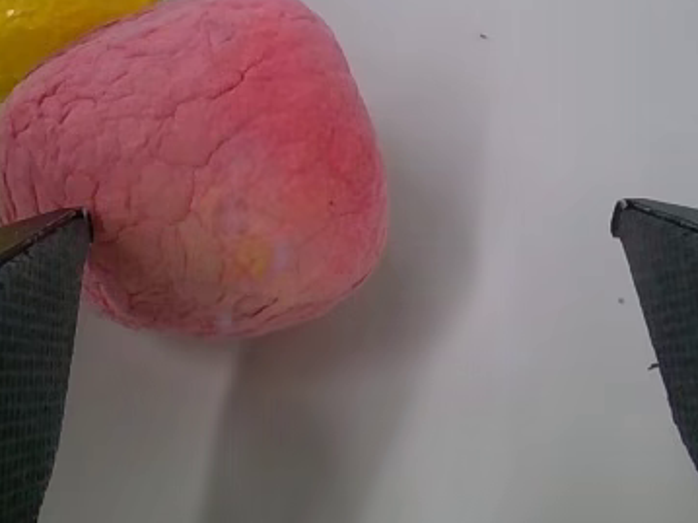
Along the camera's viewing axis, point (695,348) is 8.9cm out.
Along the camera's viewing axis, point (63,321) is 8.6cm out.
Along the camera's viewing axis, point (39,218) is 8.7cm out.
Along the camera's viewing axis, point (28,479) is 7.5cm out.
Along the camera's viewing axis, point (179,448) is 13.0cm out.
